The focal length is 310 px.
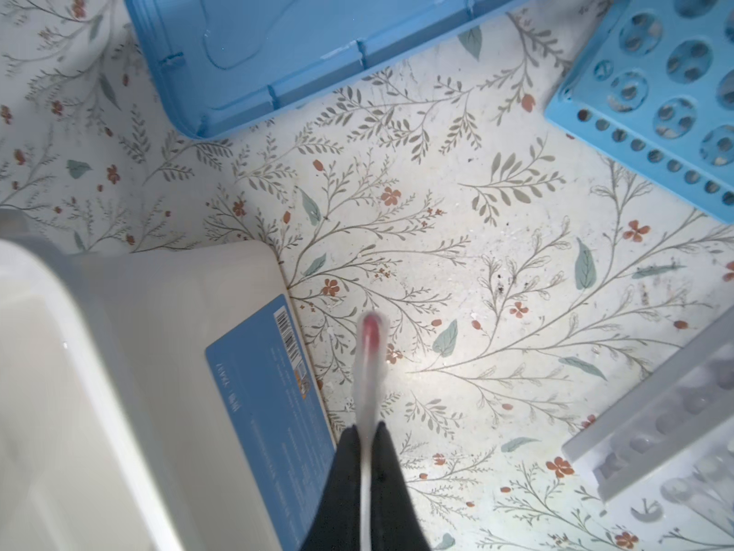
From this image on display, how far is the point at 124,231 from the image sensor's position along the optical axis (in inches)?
12.46

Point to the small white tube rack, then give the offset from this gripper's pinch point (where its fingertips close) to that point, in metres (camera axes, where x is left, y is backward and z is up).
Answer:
(686, 396), offset (-0.216, -0.114, -0.027)

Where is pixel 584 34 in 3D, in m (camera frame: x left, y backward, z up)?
(-0.133, -0.186, 0.138)

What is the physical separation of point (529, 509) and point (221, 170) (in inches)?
15.38

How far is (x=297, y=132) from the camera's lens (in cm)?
24.7

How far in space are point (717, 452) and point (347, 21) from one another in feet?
1.117

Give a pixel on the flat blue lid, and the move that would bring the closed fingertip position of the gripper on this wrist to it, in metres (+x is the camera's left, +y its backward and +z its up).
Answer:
(276, 52), offset (0.067, -0.134, 0.206)

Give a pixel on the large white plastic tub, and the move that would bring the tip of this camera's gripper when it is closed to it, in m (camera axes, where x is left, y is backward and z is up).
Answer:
(170, 310), offset (0.094, -0.055, 0.033)

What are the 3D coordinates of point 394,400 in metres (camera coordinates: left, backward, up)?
(-0.025, -0.283, -0.106)

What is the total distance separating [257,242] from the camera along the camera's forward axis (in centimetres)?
26.3

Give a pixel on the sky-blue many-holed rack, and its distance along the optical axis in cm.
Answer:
[705, 109], 13.9 cm

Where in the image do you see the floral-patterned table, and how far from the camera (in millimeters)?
[491,228], 227 millimeters

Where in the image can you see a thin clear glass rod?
[368,377]

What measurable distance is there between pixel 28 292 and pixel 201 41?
224 millimetres

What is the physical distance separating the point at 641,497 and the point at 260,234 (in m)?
0.326

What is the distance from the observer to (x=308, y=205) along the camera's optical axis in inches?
10.22

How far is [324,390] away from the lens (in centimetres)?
30.1

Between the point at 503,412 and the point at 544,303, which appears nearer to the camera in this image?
the point at 544,303

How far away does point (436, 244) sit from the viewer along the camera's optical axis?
240 millimetres

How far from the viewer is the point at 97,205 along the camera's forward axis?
1.039 ft

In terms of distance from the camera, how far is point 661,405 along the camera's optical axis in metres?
0.215

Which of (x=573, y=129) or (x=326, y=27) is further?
(x=326, y=27)
